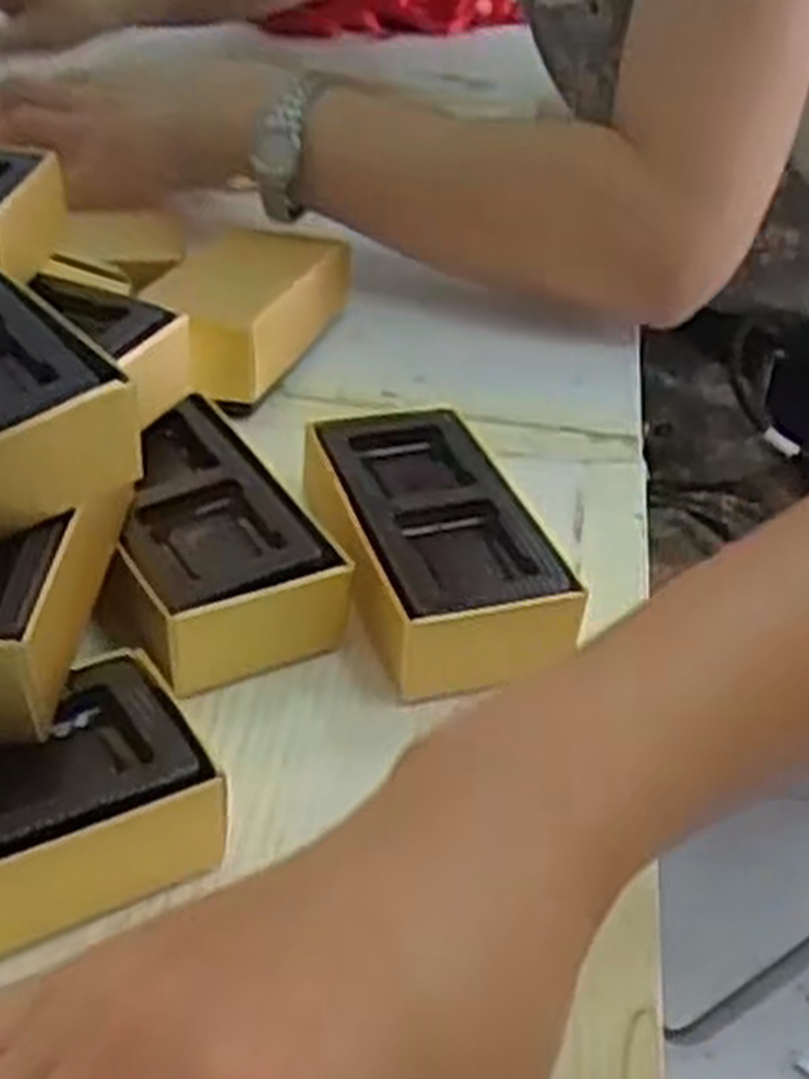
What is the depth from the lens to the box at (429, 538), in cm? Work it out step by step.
Opposite edges: (377, 413), (511, 681)
True size across the view ≈ 9.6 cm
Size in the image = √((511 − 377)² + (681 − 413)²) = 300 px
Focal length ≈ 1310 px
Depth = focal length × true size ÷ size in the image = 1310 × 9.6 ÷ 300 = 41.9 cm
